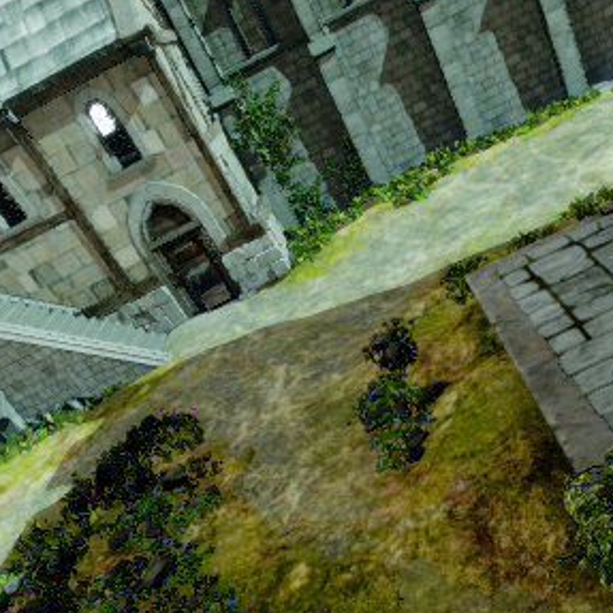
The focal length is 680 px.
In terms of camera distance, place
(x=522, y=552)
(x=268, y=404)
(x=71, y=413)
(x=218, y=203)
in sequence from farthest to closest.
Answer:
(x=218, y=203) → (x=71, y=413) → (x=268, y=404) → (x=522, y=552)

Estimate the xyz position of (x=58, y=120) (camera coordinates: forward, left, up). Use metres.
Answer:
(21.29, 6.63, 4.87)

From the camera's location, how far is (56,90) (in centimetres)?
2080

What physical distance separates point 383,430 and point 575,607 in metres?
5.40

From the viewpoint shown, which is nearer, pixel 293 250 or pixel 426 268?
pixel 426 268

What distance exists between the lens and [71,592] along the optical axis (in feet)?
38.3

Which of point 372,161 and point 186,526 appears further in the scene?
point 372,161

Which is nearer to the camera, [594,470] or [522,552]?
[594,470]

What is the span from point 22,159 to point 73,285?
3759mm

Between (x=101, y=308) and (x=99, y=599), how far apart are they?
12.8m

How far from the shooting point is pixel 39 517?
14.9 meters

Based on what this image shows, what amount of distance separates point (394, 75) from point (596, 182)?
404 inches

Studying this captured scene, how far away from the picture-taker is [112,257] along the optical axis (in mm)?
22534

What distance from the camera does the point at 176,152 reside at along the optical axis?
21483 millimetres

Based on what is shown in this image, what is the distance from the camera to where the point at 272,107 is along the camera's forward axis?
82.4ft

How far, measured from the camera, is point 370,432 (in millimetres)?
11908

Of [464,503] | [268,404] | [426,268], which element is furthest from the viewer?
[426,268]

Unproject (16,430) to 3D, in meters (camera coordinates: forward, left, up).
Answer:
(21.25, 8.40, -3.84)

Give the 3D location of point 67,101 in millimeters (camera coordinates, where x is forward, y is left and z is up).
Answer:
(21116, 6318, 5339)

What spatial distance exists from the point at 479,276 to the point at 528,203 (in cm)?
631

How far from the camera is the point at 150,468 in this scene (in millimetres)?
14960

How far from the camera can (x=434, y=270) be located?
56.5ft

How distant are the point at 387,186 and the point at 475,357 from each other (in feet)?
44.4
